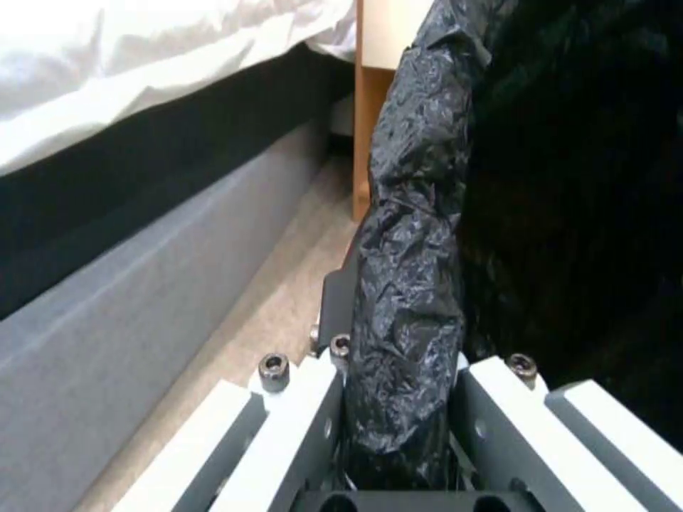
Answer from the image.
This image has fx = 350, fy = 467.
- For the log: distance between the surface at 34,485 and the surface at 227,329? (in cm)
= 28.3
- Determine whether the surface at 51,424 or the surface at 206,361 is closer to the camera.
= surface at 51,424
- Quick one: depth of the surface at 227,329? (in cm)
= 59.6
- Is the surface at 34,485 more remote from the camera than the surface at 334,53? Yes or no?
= No.
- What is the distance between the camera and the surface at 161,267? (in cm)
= 45.5
